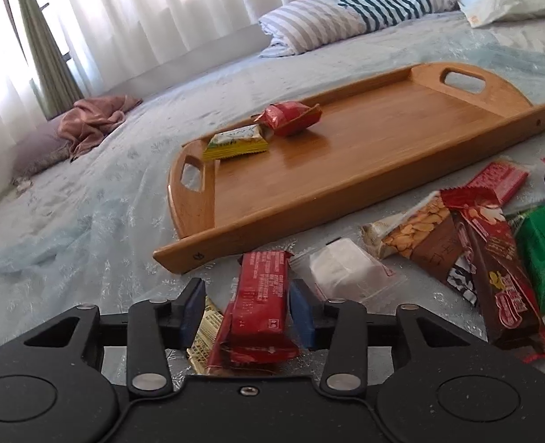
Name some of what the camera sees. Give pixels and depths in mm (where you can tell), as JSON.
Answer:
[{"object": "white cake", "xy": [339, 267], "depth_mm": 171}, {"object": "wooden tray", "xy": [362, 157], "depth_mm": 286}, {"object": "yellow packet", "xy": [206, 334]}, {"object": "red snack bar", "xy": [258, 307], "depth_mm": 139}, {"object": "red packet", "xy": [289, 116], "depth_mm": 355}, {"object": "peanut bar", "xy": [423, 241], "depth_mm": 165}]

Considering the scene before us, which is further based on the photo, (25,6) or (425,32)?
(25,6)

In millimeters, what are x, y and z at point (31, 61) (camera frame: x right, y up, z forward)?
(-1147, 760, 1143)

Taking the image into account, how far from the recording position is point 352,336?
82 mm

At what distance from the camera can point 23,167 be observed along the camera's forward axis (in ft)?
3.324

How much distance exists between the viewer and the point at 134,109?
4.456 feet

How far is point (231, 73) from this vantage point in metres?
1.170

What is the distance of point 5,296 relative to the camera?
0.951 feet

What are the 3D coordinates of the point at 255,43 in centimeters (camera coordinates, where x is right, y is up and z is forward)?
(-7.5, 89.4, 150.1)

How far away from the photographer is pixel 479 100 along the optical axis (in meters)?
0.291

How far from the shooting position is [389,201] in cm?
23.2

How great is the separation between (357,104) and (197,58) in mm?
1382

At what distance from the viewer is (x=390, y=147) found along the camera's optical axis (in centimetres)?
28.2

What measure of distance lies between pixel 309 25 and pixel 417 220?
1108 mm

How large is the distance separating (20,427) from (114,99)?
5.058 feet

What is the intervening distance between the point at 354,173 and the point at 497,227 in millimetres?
146

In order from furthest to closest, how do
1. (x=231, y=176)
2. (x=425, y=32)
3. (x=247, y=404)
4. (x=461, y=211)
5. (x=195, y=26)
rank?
(x=195, y=26), (x=425, y=32), (x=231, y=176), (x=461, y=211), (x=247, y=404)
